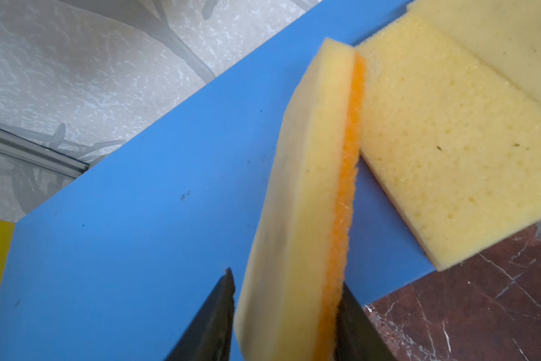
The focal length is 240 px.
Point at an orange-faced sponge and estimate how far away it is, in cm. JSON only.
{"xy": [312, 222], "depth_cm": 8.4}
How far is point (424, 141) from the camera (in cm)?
11.3
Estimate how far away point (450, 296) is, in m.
0.214
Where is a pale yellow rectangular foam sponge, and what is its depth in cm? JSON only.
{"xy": [476, 161], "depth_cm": 10.3}
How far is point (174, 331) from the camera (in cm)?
14.8
